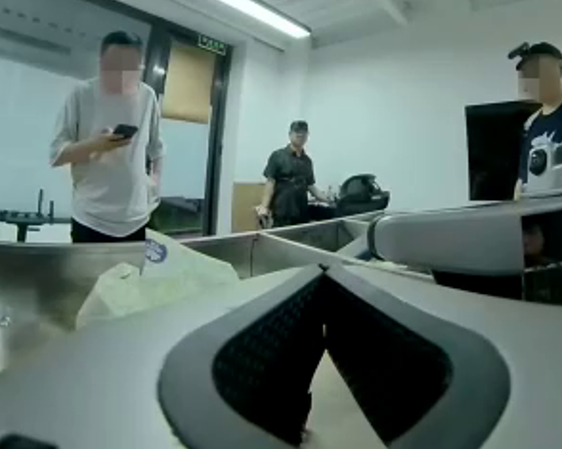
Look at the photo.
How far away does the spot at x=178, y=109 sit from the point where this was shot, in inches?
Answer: ~111.2 inches.
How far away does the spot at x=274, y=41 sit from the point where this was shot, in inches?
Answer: ~118.3 inches.
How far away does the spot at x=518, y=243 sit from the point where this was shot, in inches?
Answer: ~4.3 inches.
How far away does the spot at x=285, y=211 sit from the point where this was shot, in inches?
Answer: ~104.4 inches.
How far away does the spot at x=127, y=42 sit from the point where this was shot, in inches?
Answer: ~40.2 inches.
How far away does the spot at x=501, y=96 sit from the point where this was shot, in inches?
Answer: ~75.3 inches.
